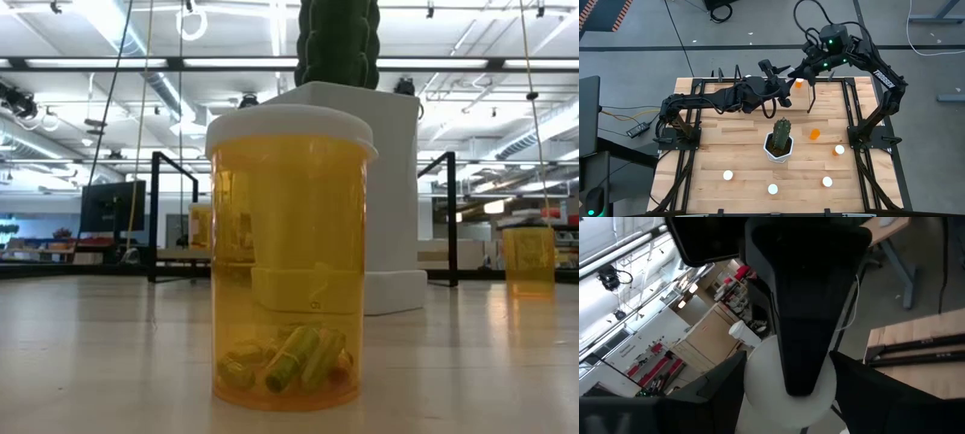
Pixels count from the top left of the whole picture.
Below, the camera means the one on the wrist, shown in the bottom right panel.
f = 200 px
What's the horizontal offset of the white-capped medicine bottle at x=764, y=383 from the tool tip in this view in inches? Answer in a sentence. The lateral offset of the white-capped medicine bottle at x=764, y=383 from the gripper fingertips is 0.5 inches to the left.
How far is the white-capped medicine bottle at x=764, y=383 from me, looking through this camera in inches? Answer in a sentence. The camera sees the white-capped medicine bottle at x=764, y=383 at a depth of 3.6 inches.
